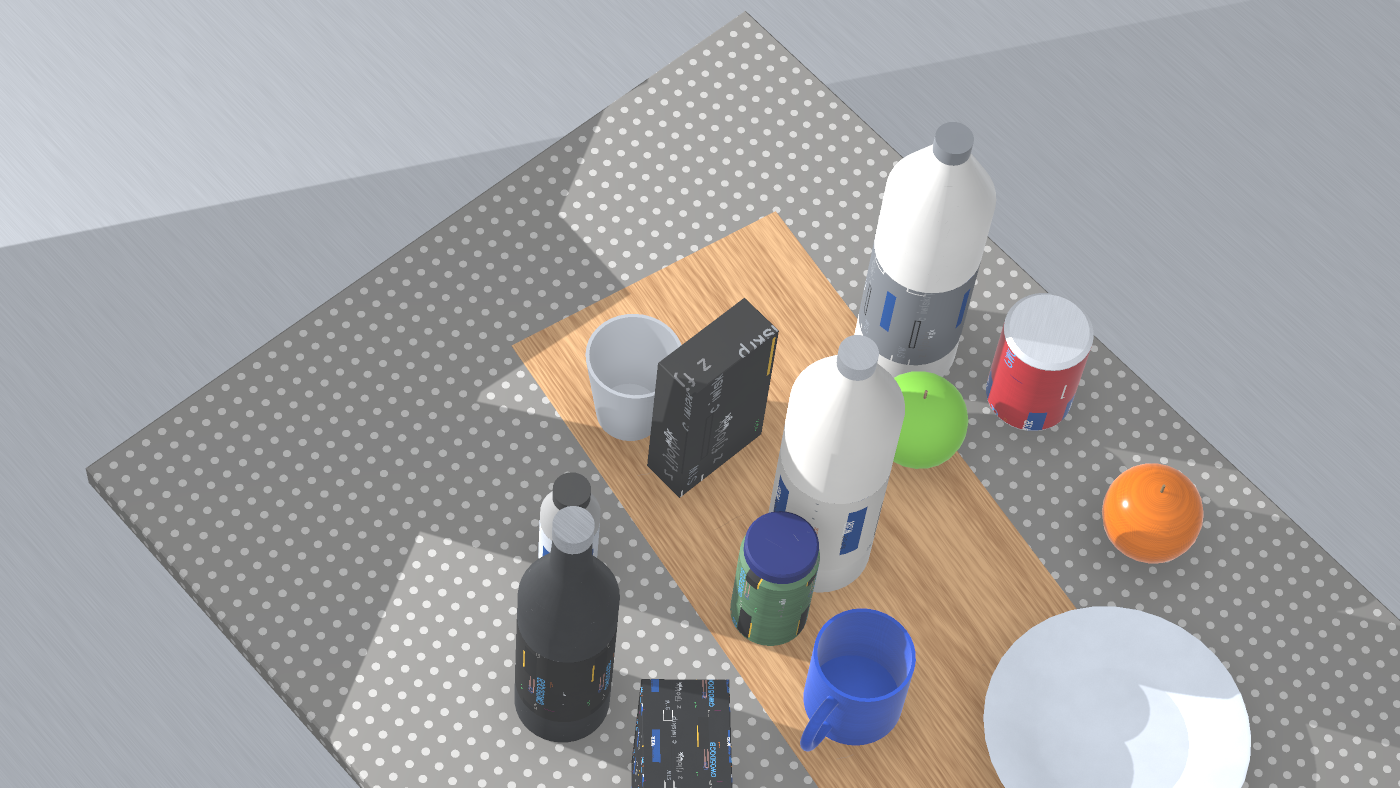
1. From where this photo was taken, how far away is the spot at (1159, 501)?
251 cm
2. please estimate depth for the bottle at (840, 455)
233 cm
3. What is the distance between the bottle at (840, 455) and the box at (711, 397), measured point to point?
16 cm
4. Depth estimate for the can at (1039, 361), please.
252 cm
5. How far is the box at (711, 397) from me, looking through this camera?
245 cm
